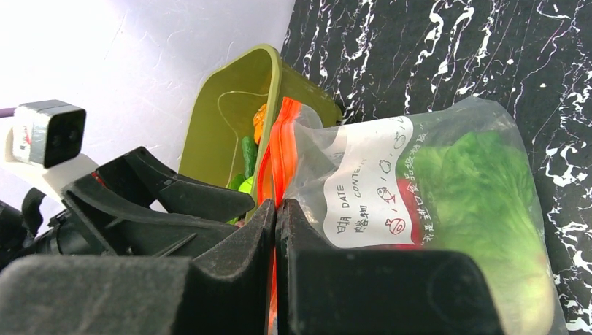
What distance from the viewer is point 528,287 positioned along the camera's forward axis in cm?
25.1

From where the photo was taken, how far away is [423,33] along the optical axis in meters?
0.461

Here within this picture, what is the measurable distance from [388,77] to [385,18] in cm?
11.5

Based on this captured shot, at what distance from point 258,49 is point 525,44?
33.9 centimetres

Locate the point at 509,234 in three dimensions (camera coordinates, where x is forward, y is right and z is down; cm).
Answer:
(26.6, 18.1, 5.7)

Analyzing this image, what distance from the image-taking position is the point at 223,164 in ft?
2.148

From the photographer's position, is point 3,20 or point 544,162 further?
point 3,20

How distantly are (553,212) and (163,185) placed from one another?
1.187 feet

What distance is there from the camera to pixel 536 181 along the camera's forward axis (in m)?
0.314

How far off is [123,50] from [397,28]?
1.614 ft

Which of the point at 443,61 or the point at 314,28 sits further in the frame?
the point at 314,28

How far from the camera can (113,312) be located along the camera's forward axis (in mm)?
30

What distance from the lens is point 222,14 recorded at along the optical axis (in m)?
0.690

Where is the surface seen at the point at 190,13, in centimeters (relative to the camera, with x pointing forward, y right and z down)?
(65.0, -21.9, -31.8)

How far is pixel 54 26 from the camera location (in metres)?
0.523

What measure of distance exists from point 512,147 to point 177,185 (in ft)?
1.058

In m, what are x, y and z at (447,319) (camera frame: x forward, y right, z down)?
(0.029, 0.014, 0.014)

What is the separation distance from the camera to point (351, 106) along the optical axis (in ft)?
1.754

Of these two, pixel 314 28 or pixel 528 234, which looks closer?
pixel 528 234

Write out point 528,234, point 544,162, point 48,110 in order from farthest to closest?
point 544,162, point 528,234, point 48,110

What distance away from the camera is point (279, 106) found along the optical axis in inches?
16.42

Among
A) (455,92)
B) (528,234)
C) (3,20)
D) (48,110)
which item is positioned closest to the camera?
(48,110)

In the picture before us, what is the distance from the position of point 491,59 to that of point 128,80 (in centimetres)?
59.9
